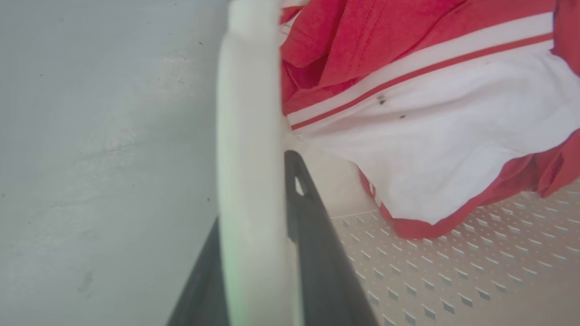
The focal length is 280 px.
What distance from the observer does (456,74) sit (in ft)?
0.555

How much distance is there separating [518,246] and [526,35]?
0.149 metres

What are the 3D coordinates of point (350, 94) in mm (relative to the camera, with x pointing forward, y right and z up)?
(199, 43, 49)

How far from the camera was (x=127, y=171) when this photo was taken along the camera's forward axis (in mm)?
188

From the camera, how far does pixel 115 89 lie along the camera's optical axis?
0.175 m

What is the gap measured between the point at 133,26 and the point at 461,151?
0.231 meters

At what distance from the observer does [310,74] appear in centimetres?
19.3

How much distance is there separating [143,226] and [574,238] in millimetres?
310

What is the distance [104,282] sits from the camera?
202 mm

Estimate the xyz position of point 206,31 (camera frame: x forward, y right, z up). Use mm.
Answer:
(181, -56, 88)

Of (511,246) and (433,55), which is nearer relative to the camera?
(433,55)

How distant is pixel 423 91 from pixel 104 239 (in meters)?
0.240

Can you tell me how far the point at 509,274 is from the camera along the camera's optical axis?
190 millimetres

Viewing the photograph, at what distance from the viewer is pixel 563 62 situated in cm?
15.1

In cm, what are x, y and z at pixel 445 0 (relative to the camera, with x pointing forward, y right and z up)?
(15.8, 9.2, 9.6)

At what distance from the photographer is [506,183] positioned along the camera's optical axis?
0.718 feet

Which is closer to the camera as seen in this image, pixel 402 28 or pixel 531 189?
pixel 402 28

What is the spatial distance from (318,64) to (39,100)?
18.0cm

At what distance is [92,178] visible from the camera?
18.4 cm

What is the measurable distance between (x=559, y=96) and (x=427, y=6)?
3.59 inches

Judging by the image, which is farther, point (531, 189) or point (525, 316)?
point (531, 189)
